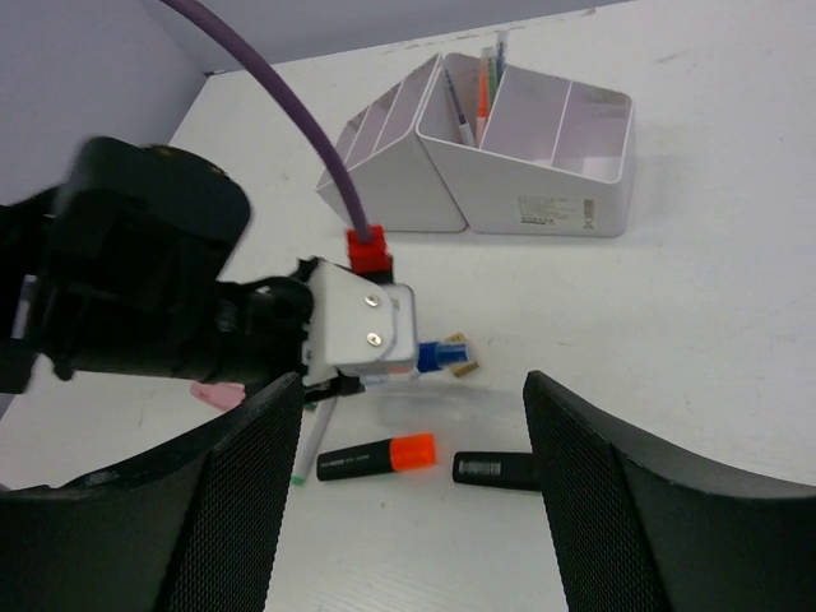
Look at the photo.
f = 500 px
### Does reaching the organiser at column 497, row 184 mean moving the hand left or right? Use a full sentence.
In the photo, the organiser at column 497, row 184 is found to the right of the gripper.

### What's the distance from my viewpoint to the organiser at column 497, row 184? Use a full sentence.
From where the picture was taken, the organiser at column 497, row 184 is about 0.410 m away.

